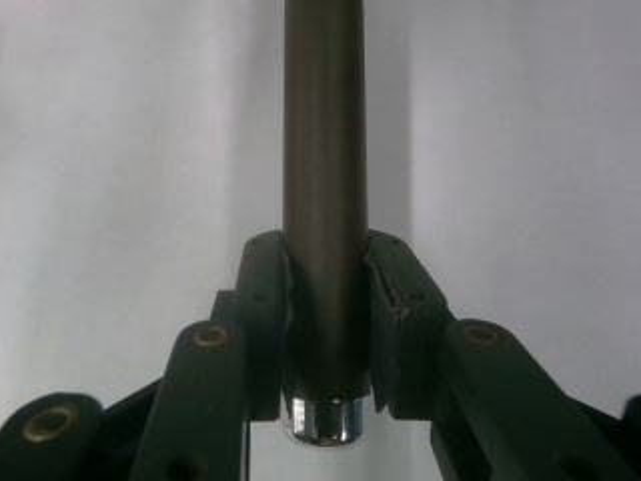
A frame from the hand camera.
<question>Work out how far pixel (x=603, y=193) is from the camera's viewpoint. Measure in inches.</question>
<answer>5.1</answer>
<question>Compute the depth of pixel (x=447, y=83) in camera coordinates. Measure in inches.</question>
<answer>5.8</answer>
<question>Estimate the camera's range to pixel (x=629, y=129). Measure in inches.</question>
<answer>5.3</answer>
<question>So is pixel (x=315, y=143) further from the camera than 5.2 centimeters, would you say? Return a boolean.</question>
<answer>True</answer>
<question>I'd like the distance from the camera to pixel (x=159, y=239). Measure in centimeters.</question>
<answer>14.6</answer>
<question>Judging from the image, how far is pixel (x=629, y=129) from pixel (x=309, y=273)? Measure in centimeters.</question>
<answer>11.3</answer>
